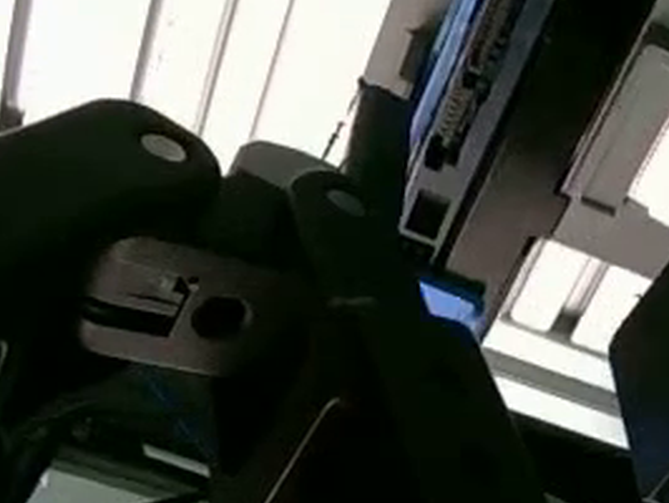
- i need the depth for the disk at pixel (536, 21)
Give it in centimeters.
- 14.2 cm or so.
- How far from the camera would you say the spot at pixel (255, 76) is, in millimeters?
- Estimated at 320 mm.
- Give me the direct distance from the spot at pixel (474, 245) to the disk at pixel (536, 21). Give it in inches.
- I'd say 1.5 in.
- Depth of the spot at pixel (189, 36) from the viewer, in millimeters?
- Roughly 317 mm from the viewpoint.
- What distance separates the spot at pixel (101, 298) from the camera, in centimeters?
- Close to 9.9 cm.
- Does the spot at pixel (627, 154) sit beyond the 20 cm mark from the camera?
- yes
